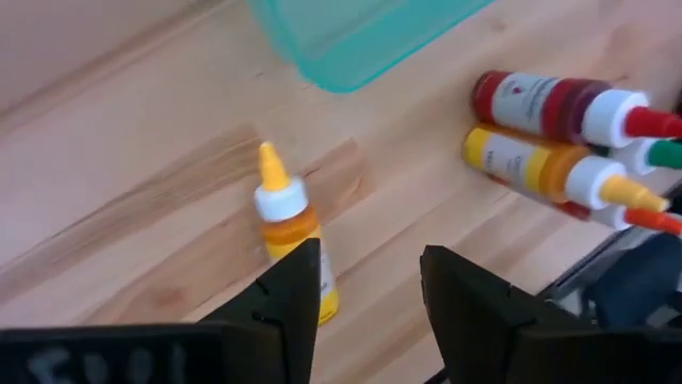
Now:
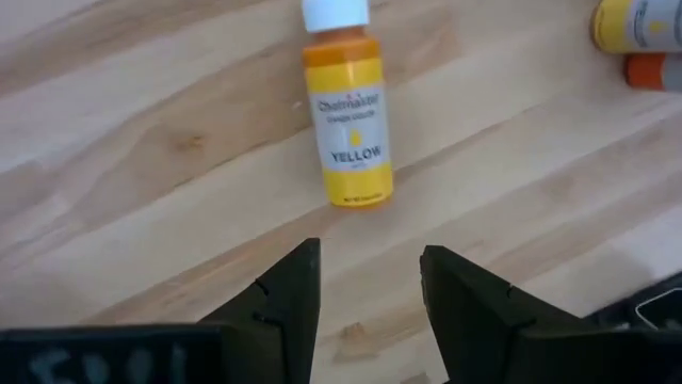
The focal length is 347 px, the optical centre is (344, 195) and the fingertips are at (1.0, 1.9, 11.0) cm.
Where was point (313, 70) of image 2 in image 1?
[271, 246]
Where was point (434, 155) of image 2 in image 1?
[364, 258]
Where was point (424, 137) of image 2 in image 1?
[355, 248]
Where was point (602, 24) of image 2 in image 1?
[468, 155]
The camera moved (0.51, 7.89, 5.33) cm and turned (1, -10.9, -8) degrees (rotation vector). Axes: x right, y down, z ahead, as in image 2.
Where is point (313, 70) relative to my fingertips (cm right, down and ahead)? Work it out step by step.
Same point in image 1: (271, 246)
Lens distortion: small
Corrected for the turn = (271, 246) rotated by (-1, 10.9, 8) degrees = (331, 245)
Disparity in y = 245 - 70 = 175 px
Pixels from centre = 245 - 195 = 50 px
Depth = (focal length · move down - pixels from centre · move ahead) / disparity = (347 · 7.89 - 50 · 5.33) / 175 = (2737.83 - 266.5) / 175 = 2471.33 / 175 = 14.1 cm
Right of the camera = (x - centre x) · depth / focal length = (313 - 344) · 14.1 / 347 = -1.3 cm
Down from the camera = (y - centre y) · depth / focal length = (70 - 195) · 14.1 / 347 = -5.1 cm
Offset = (right, down, depth) - fingertips = (-1.3, -5.1, 14.1) - (1.0, 1.9, 11.0) = (-2.3, -7.0, 3.1) cm
Would the fingertips close on that exact spot? no
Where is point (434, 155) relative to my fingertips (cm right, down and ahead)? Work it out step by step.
Same point in image 1: (364, 258)
Lens distortion: small
Corrected for the turn = (364, 258) rotated by (-1, 10.9, 8) degrees = (422, 273)
Disparity in y = 273 - 155 = 118 px
Pixels from centre = 273 - 195 = 78 px
Depth = (focal length · move down - pixels from centre · move ahead) / disparity = (347 · 7.89 - 78 · 5.33) / 118 = (2737.83 - 415.74) / 118 = 2322.09 / 118 = 19.7 cm
Right of the camera = (x - centre x) · depth / focal length = (434 - 344) · 19.7 / 347 = 5.1 cm
Down from the camera = (y - centre y) · depth / focal length = (155 - 195) · 19.7 / 347 = -2.3 cm
Offset = (right, down, depth) - fingertips = (5.1, -2.3, 19.7) - (1.0, 1.9, 11.0) = (4.1, -4.2, 8.7) cm
Would the fingertips close on that exact spot? no
